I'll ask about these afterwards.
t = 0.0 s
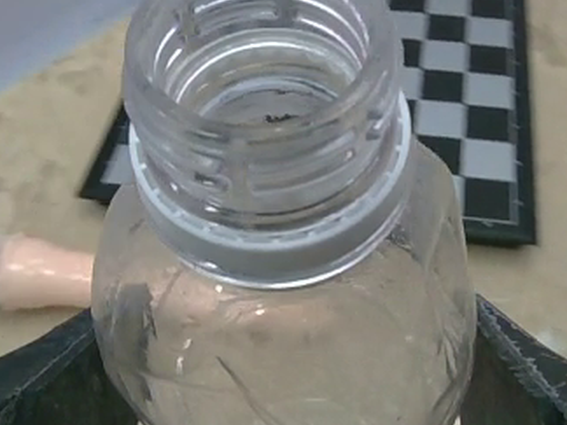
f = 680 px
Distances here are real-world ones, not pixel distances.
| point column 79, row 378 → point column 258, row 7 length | 0.07 m. |
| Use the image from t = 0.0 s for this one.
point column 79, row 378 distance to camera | 0.11 m. |
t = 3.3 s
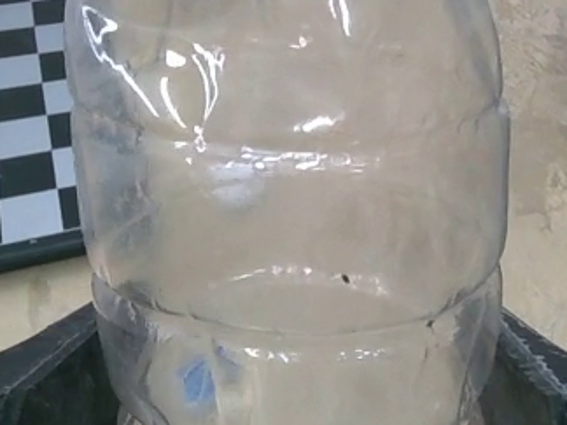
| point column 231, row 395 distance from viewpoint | 0.09 m. |
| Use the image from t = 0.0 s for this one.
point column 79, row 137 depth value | 0.55 m. |
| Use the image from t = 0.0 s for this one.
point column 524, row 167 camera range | 0.47 m. |
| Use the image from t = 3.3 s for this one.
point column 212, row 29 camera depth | 0.08 m. |
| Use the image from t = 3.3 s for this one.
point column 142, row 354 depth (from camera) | 0.10 m. |
